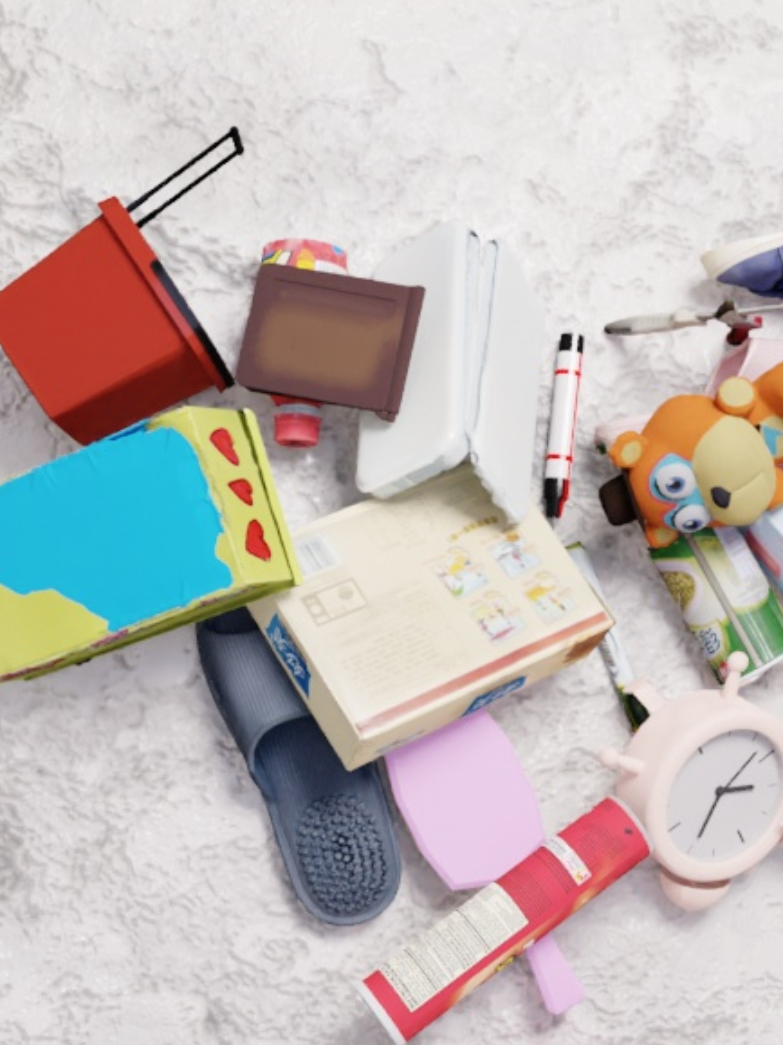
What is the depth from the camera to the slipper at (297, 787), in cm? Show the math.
Opposite edges: (243, 608), (372, 919)
True size parallel to the image plane ≈ 22.7 cm
Apparent size = sqrt((372 - 243)^2 + (919 - 608)^2) = 337 px
Focal length ≈ 1660 px
Depth = focal length * true size / apparent size = 1660 * 22.7 / 337 = 111.8 cm
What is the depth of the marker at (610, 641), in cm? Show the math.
Opposite edges: (575, 541), (638, 728)
True size parallel to the image plane ≈ 14.4 cm
Apparent size = sqrt((638 - 575)^2 + (728 - 541)^2) = 197 px
Depth = focal length * true size / apparent size = 1660 * 14.4 / 197 = 121.3 cm
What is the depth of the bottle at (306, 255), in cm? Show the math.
Opposite edges: (303, 238), (303, 449)
True size parallel to the image plane ≈ 14.6 cm
Apparent size = 449 - 238 = 211 px
Depth = focal length * true size / apparent size = 1660 * 14.6 / 211 = 114.9 cm
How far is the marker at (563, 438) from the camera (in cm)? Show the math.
Opposite edges: (571, 332), (551, 521)
True size parallel to the image plane ≈ 13.9 cm
Apparent size = sqrt((571 - 551)^2 + (521 - 332)^2) = 190 px
Depth = focal length * true size / apparent size = 1660 * 13.9 / 190 = 121.4 cm
